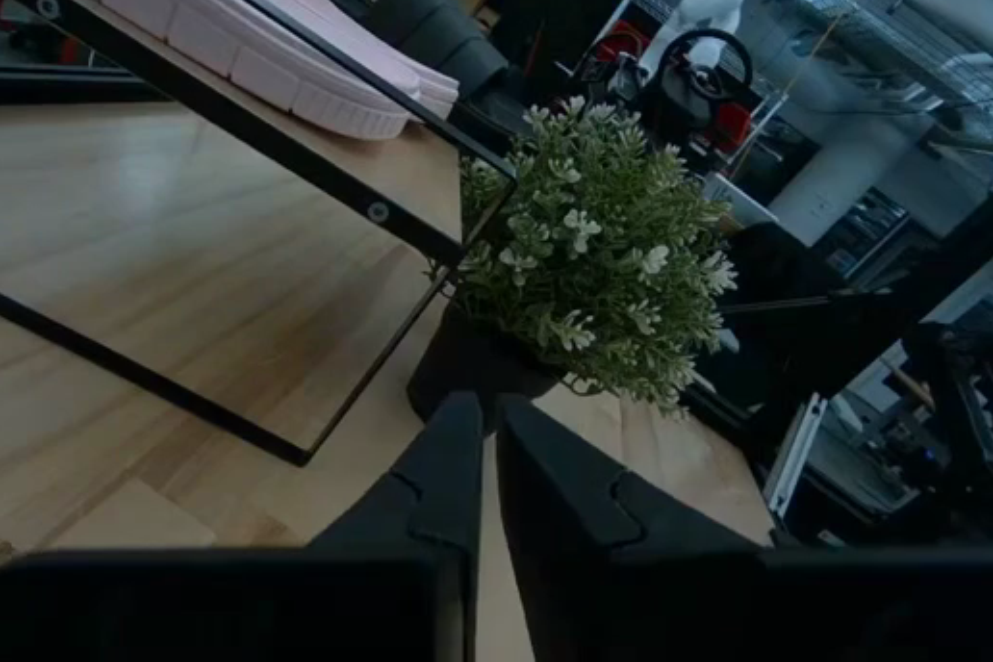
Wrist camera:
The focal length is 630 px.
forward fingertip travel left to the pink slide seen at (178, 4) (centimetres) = 15
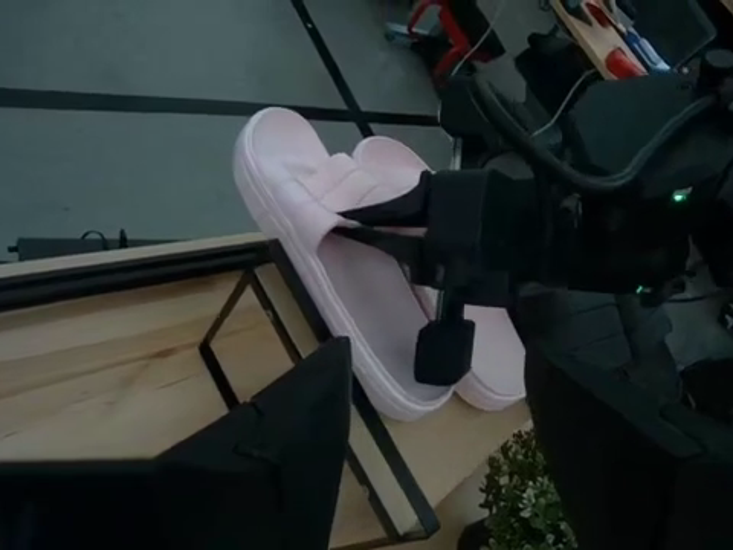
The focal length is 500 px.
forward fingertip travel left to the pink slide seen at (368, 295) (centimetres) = 22
